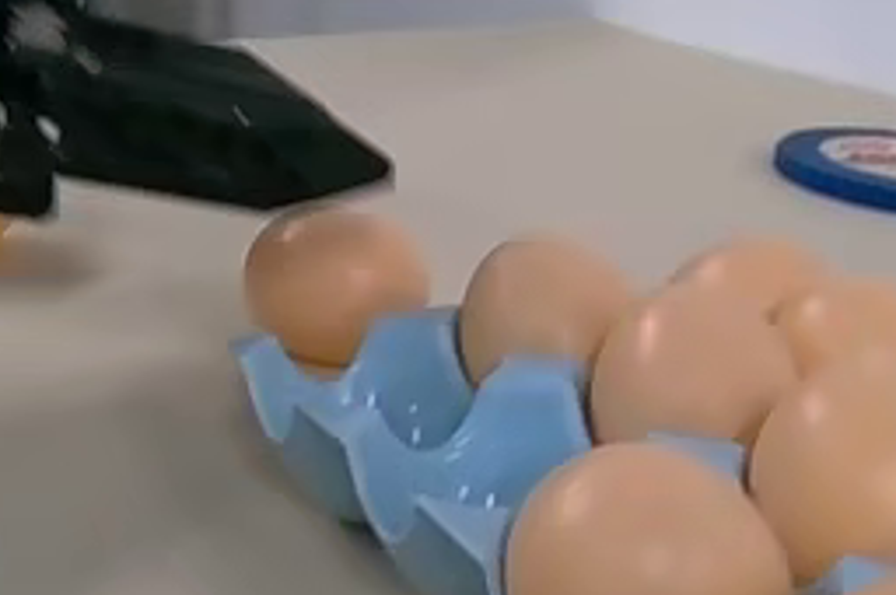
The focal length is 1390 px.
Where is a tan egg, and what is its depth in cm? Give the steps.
Pixel: (642, 554)
Edges: (510, 550), (791, 583)
Size in pixels = √((791 − 510)² + (583 − 550)²) = 283 px
Physical size ≈ 4.2 cm
Depth = focal length × physical size / size in pixels = 1390 × 4.2 / 283 = 20.6 cm
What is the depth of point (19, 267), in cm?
41.7
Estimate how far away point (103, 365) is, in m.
0.354
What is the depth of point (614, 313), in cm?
29.2
